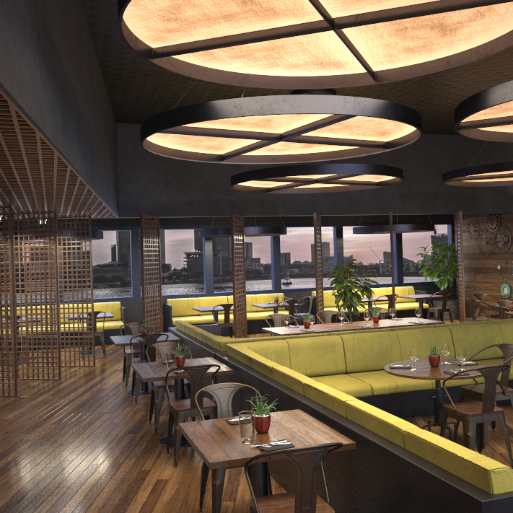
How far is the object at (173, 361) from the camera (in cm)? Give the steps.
Endpoints: (159, 361), (184, 363)
True span ≈ 27.8 cm
Apparent span = sqrt((184 - 159)^2 + (363 - 361)^2) = 25 px
Focal length ≈ 640 px
Depth = focal length * true span / apparent span = 640 * 27.8 / 25 = 711.7 cm
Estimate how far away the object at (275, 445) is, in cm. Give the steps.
Endpoints: (252, 446), (294, 446)
True span ≈ 24.2 cm
Apparent span = 294 - 252 = 42 px
Depth = focal length * true span / apparent span = 640 * 24.2 / 42 = 368.8 cm
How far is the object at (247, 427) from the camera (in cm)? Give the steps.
Endpoints: (245, 410), (248, 444)
True span ≈ 20.4 cm
Apparent span = sqrt((248 - 245)^2 + (444 - 410)^2) = 34 px
Depth = focal length * true span / apparent span = 640 * 20.4 / 34 = 384.0 cm
